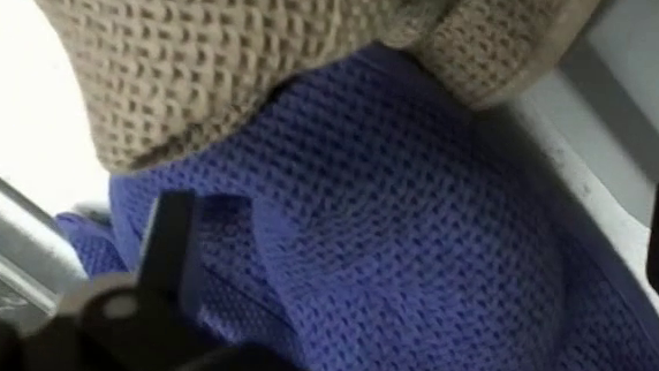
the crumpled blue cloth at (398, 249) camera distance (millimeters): 251
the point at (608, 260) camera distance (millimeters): 298
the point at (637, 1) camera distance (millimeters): 246
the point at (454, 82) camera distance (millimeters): 246
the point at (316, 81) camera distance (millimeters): 228
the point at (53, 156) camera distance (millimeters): 310
